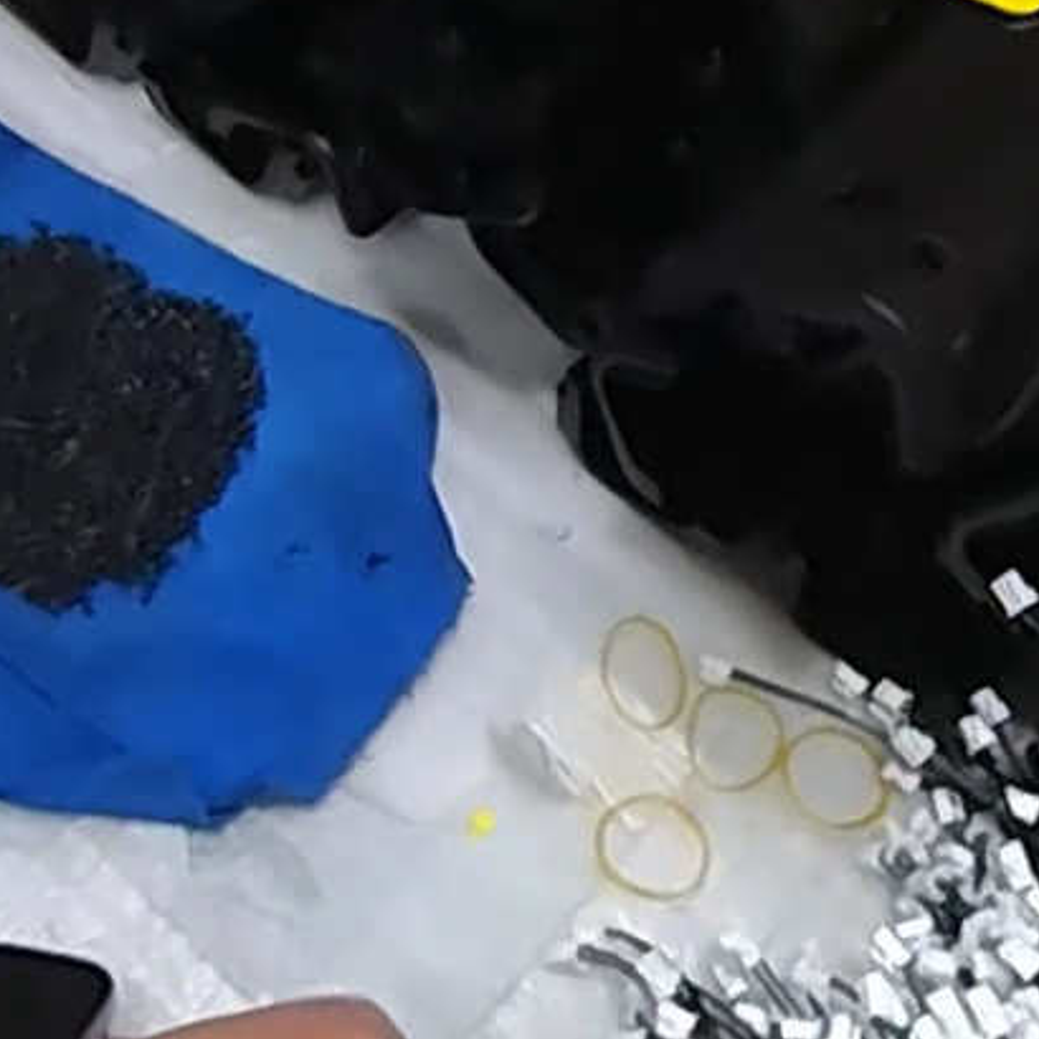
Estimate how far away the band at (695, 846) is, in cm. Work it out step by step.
Endpoints: (592, 849), (711, 849)
True span ≈ 3.2 cm
Span in the image = 711 - 592 = 119 px
Focal length ≈ 1570 px
Depth = focal length * true span / span in the image = 1570 * 3.2 / 119 = 42.2 cm
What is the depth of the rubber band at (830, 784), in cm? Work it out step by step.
Endpoints: (782, 784), (891, 785)
True span ≈ 3.0 cm
Span in the image = sqrt((891 - 782)^2 + (785 - 784)^2) = 109 px
Depth = focal length * true span / span in the image = 1570 * 3.0 / 109 = 43.2 cm
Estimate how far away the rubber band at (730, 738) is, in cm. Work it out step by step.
Endpoints: (736, 684), (736, 791)
True span ≈ 3.0 cm
Span in the image = 791 - 684 = 107 px
Depth = focal length * true span / span in the image = 1570 * 3.0 / 107 = 44.0 cm
